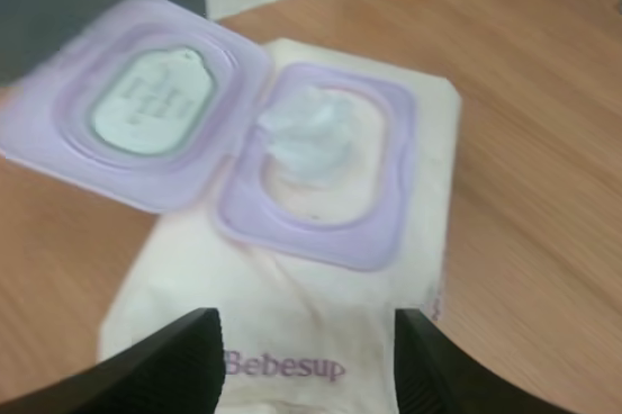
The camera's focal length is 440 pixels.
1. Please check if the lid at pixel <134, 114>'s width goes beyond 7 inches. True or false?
false
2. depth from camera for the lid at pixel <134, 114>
approximately 6.6 inches
